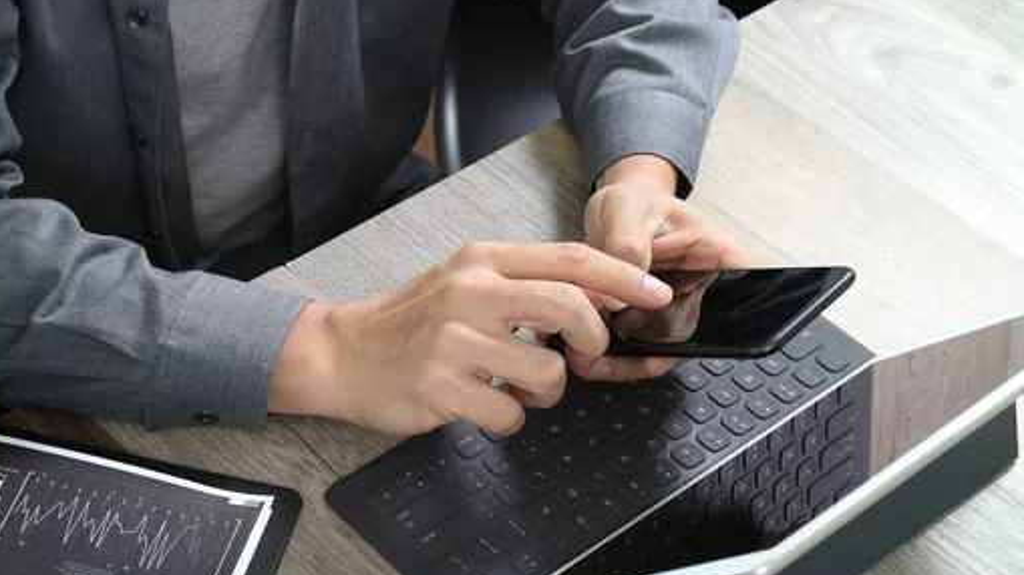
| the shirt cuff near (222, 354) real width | 5.6 cm |
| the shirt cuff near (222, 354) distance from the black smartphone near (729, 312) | 24.8 cm |
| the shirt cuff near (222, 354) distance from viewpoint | 103.7 cm |
